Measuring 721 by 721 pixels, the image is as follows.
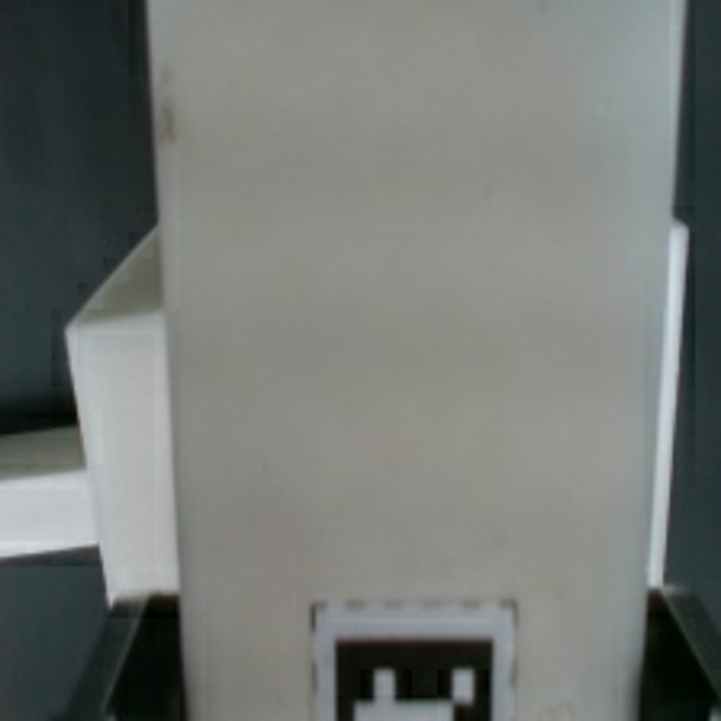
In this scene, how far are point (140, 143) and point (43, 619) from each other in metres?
0.145

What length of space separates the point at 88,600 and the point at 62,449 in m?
0.051

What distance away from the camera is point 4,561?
0.805ft

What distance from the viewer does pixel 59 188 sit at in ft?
0.719

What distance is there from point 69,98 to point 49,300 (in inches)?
2.04

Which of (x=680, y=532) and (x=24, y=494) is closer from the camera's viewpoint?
(x=24, y=494)

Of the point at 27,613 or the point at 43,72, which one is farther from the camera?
the point at 27,613

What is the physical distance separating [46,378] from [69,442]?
0.021 m

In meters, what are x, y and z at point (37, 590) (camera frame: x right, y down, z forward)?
(-0.161, 0.065, 0.250)

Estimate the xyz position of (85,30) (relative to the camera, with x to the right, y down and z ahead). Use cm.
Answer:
(-11.5, -7.5, 20.9)

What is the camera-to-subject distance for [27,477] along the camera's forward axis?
0.218m

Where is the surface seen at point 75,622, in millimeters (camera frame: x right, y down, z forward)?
(-145, 75, 254)

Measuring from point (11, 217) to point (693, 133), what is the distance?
0.301 m

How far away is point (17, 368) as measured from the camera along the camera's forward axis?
0.232 m

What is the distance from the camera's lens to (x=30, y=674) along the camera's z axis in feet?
0.846

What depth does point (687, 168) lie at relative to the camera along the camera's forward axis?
0.757 feet

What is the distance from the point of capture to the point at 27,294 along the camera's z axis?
22.6 centimetres

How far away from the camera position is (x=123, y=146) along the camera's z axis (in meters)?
0.217

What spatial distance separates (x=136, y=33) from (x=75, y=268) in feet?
0.212

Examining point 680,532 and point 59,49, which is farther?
point 680,532

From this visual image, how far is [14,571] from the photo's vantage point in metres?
0.247
